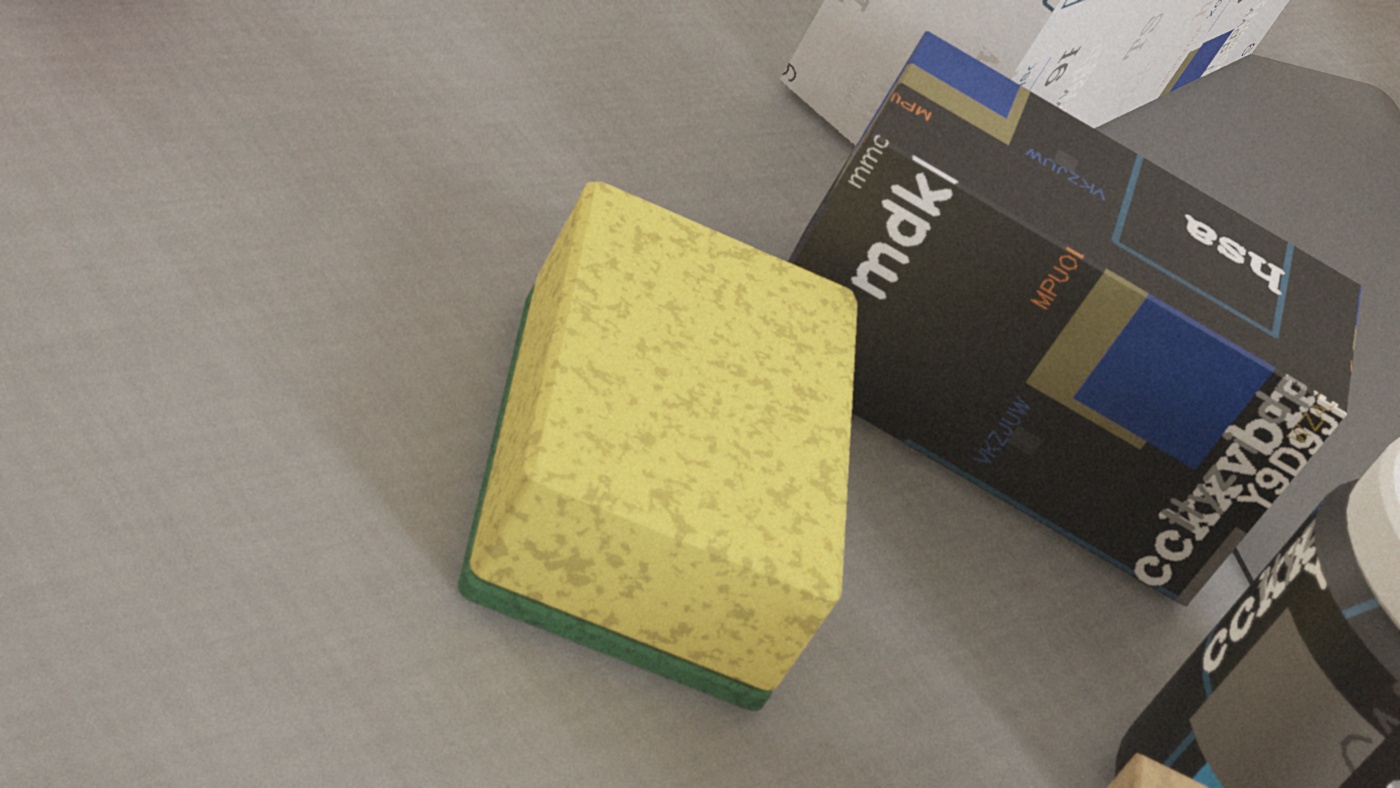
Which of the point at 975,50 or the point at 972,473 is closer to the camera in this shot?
the point at 972,473

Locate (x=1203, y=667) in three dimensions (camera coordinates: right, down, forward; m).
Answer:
(0.106, 0.058, 0.515)

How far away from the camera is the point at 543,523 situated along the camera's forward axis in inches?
18.88

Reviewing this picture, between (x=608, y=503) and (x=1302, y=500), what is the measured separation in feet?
0.844

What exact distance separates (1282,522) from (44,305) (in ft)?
1.075

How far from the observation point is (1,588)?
1.460ft

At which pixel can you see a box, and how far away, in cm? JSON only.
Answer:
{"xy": [1077, 322], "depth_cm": 56.6}

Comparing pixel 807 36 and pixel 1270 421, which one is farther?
pixel 807 36

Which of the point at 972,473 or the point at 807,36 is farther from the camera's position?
the point at 807,36

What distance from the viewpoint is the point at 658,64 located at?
2.233 feet

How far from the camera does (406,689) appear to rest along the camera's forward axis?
471 mm

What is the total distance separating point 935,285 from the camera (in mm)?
571

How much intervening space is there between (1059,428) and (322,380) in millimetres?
177

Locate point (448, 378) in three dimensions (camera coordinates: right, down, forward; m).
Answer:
(-0.056, -0.003, 0.543)

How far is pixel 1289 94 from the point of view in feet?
2.782

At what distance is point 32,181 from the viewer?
0.530m

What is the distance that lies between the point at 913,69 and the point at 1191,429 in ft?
0.356

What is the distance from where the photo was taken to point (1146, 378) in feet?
1.865
